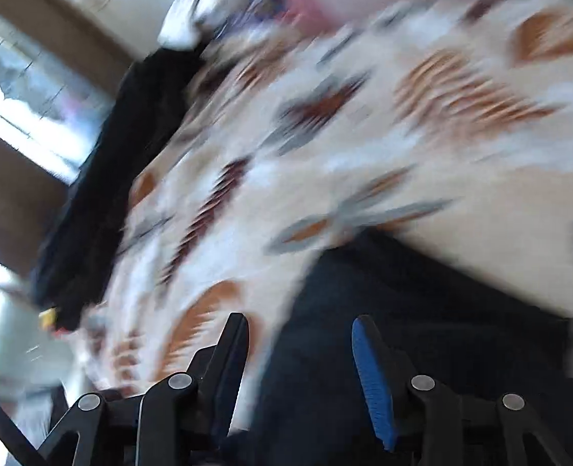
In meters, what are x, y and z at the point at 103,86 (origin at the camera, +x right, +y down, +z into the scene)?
(-0.732, -0.582, 0.993)

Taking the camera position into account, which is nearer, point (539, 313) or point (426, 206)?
point (539, 313)

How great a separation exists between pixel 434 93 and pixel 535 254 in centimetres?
18.7

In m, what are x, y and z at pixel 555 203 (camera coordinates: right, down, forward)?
(0.183, -0.022, 0.155)

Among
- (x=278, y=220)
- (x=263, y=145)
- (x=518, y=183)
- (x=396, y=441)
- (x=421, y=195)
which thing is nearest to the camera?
(x=396, y=441)

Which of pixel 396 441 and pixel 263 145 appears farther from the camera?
pixel 263 145

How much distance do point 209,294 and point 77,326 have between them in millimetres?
416

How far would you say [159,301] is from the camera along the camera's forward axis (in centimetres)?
36.3

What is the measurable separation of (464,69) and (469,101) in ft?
0.17

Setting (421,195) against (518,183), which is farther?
(421,195)

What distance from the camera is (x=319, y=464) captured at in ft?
0.44

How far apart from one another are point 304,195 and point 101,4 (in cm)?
130.1

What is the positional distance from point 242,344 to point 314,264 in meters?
0.13

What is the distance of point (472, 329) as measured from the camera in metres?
0.14

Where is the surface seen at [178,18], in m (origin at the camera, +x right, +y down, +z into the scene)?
(-0.274, -0.535, 0.614)

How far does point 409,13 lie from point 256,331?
0.47m

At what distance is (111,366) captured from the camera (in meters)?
0.38

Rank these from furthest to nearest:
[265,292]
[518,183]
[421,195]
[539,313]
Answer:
[265,292] → [421,195] → [518,183] → [539,313]

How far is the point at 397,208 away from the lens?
0.24 metres

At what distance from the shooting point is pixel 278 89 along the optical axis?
459mm

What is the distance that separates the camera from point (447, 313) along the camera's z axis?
0.16 metres

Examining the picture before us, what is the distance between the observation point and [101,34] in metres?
0.92

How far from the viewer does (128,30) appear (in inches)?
38.81
